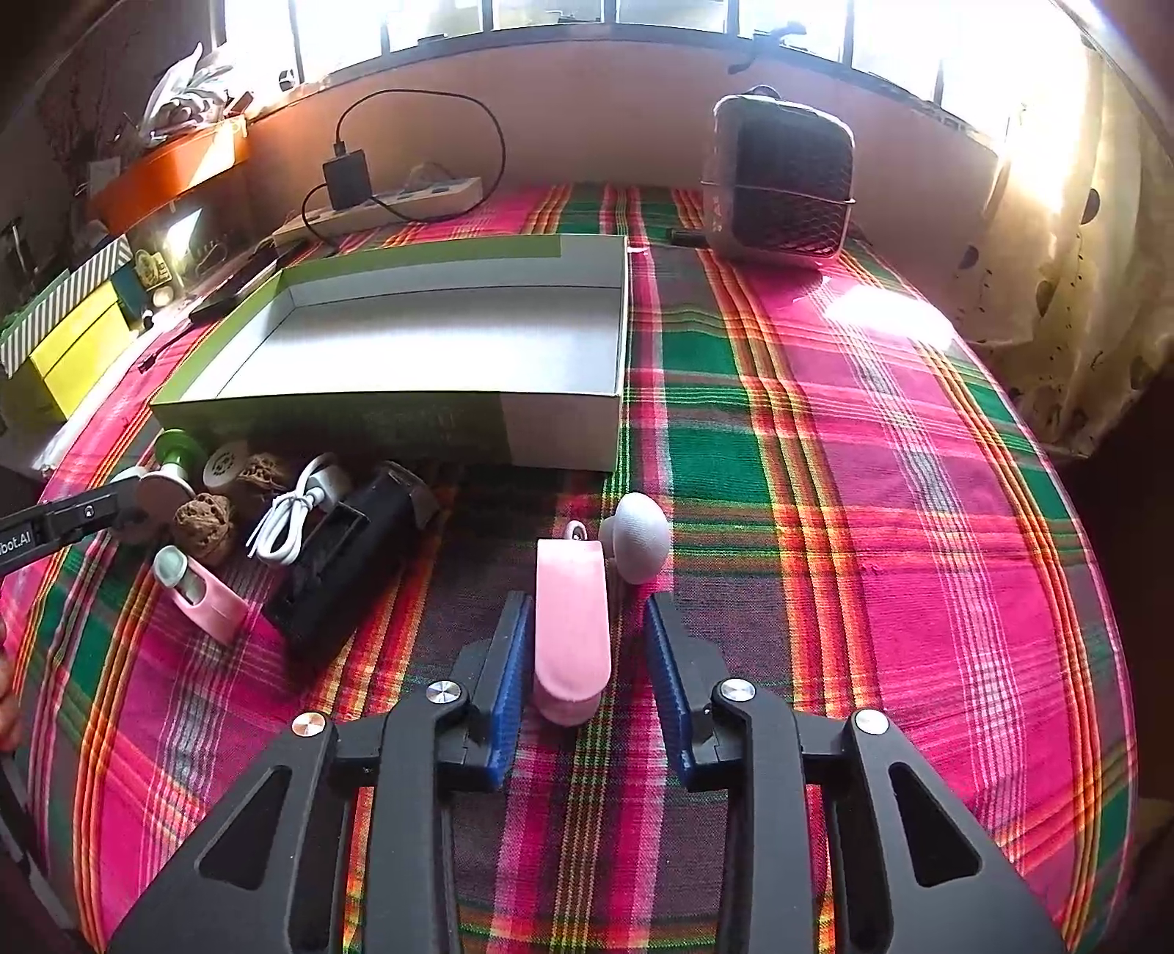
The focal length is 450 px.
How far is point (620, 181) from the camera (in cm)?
44.6
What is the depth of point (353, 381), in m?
0.20
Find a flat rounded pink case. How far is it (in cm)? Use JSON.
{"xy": [571, 622], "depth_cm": 10.7}
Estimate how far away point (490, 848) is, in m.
0.09
